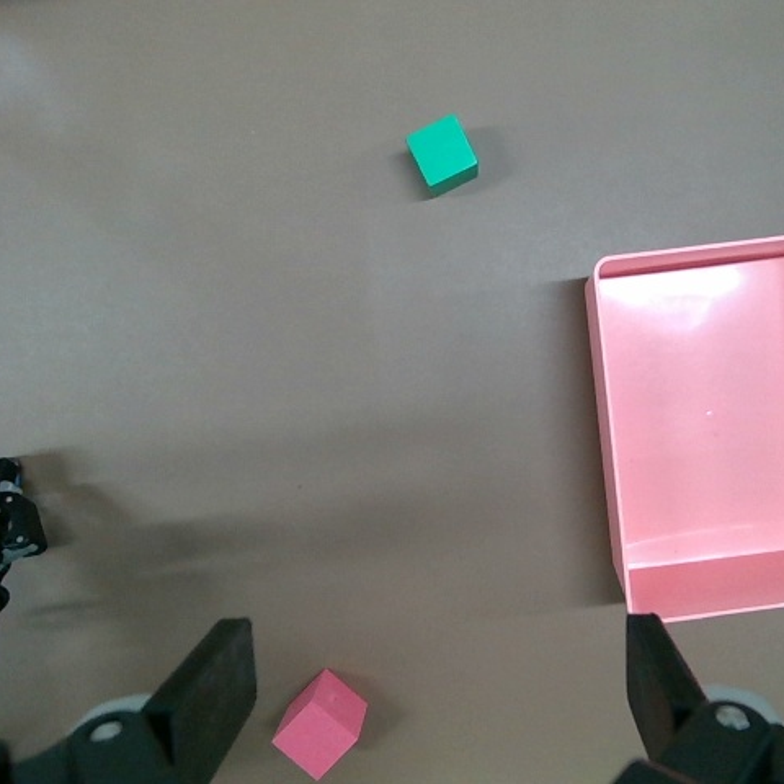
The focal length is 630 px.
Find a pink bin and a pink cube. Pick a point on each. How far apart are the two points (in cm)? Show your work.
Pink bin: at (742, 371), depth ~ 63.2 cm
Pink cube: at (320, 727), depth ~ 59.8 cm
Gap across the image ~ 53.6 cm
Depth gap = 63.2 - 59.8 = 3.4 cm
Straight-line distance = sqrt(gap across the image**2 + depth gap**2) = sqrt(53.6**2 + 3.4**2) = 53.7 cm
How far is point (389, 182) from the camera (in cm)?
60.7
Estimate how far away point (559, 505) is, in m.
0.644
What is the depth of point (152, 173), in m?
0.603
